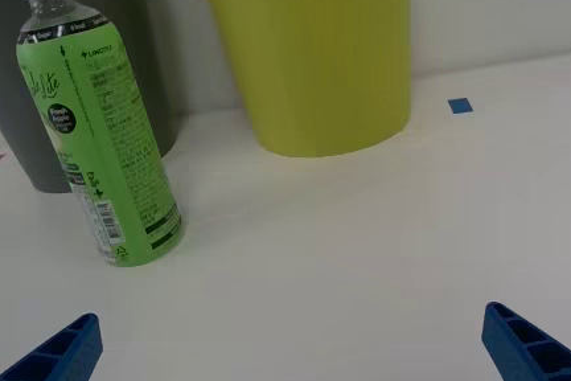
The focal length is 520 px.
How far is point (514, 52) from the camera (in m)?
0.598
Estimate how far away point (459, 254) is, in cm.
31.5
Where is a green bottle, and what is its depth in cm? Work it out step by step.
Location: (95, 134)
Edges: (42, 125), (139, 89)
Apparent span = sqrt((139 - 42)**2 + (125 - 89)**2) = 103 px
True span ~ 6.4 cm
Depth = focal length * true span / apparent span = 520 * 6.4 / 103 = 32.3 cm
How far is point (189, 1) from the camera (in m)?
0.589
